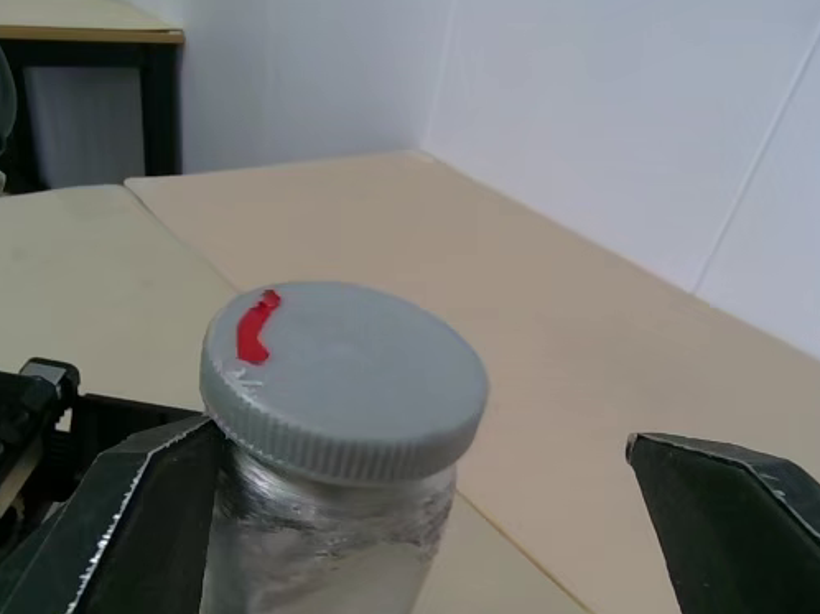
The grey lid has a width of 4.1cm.
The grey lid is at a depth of 9.0cm.
